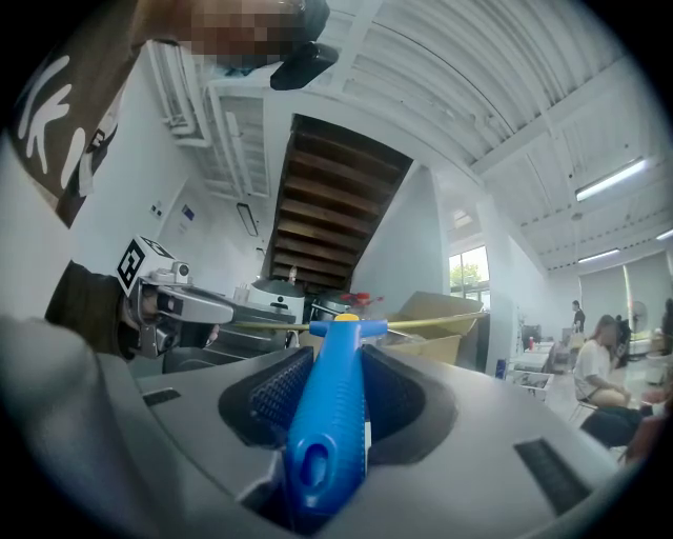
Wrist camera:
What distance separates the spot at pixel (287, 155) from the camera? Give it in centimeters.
Roughly 134.1 cm from the viewpoint.
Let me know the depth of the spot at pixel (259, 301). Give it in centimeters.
About 126.8 cm.
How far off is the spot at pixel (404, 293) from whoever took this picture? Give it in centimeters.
Around 142.3 cm.
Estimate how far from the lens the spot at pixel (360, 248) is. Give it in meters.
The spot at pixel (360, 248) sits about 2.229 m away.
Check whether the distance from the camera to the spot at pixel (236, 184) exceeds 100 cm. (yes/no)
Yes
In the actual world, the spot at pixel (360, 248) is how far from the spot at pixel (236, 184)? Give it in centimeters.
Best guess: 198.8 cm.
